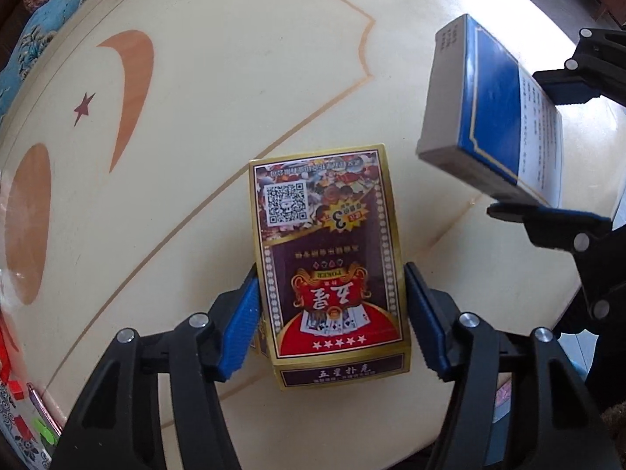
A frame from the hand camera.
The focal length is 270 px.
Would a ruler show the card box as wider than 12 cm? nope
